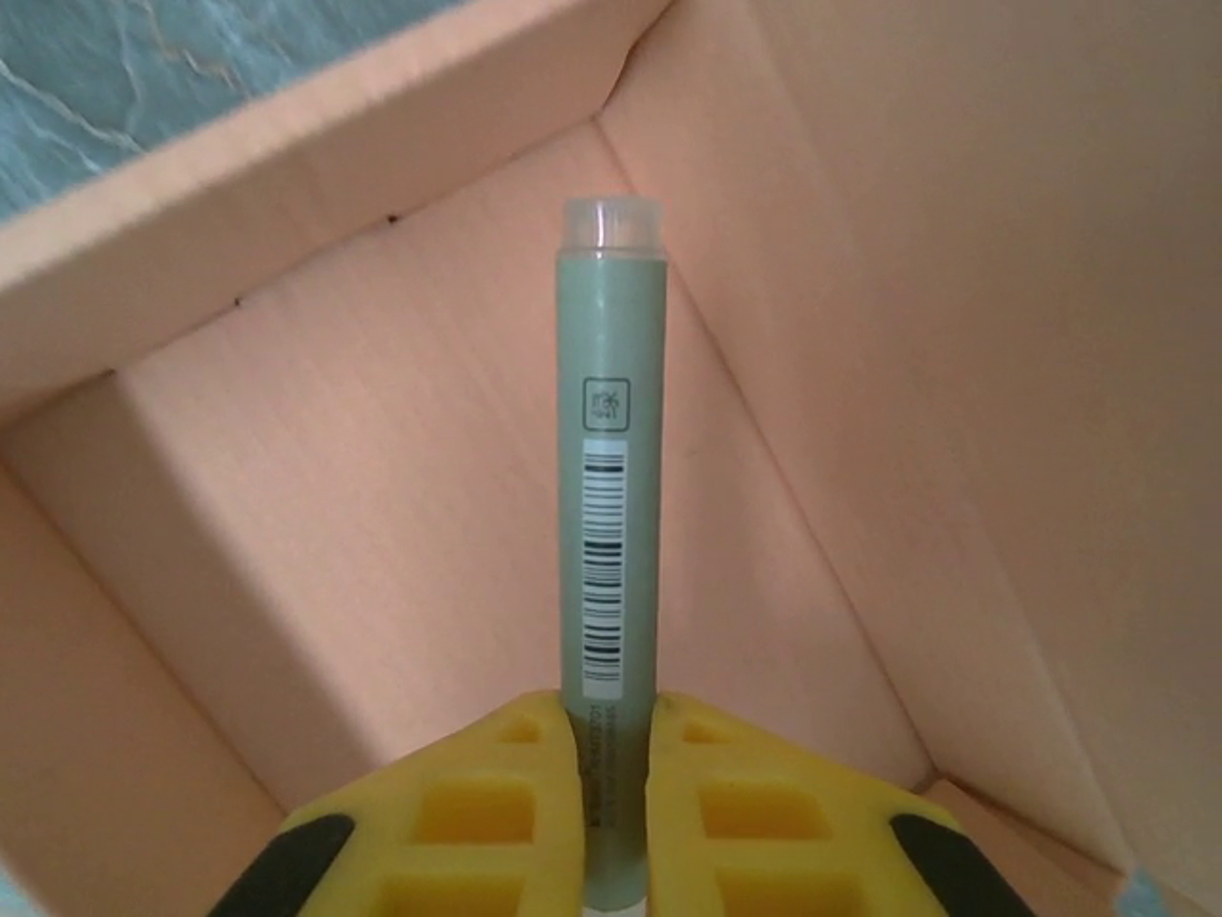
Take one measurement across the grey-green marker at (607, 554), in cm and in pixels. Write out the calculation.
True span ≈ 1.1 cm
Edge pixels: (560, 554), (657, 554)
Span in the image = 657 − 560 = 97 px
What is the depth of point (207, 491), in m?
0.110
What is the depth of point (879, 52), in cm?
7.4
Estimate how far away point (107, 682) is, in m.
0.098
